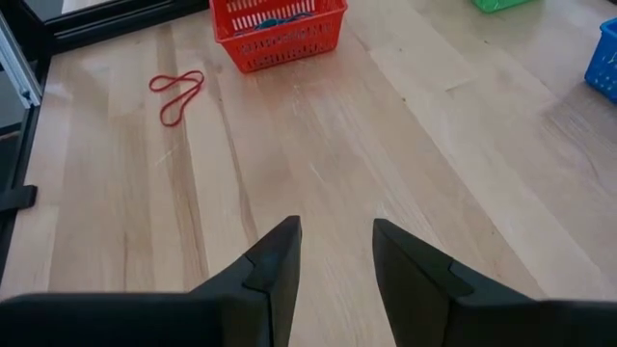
1. Exercise: find the lateral displacement from the fingertips to the red basket located at (260,48).
[1] left by 68mm [2] right by 68mm
1
2. The blue basket located at (601,76), left of the hand or right of it?
[1] left [2] right
2
3. Estimate how far from the lens the red basket located at (260,48) is.
[1] 199mm [2] 359mm
2
4. Find the distance between the blue basket located at (601,76) and the camera.
[1] 86mm [2] 130mm [3] 300mm [4] 198mm
3
5. How far up or down in the gripper frame must the TCP shift to be aligned with the red basket located at (260,48)?
[1] up by 66mm [2] down by 66mm
1
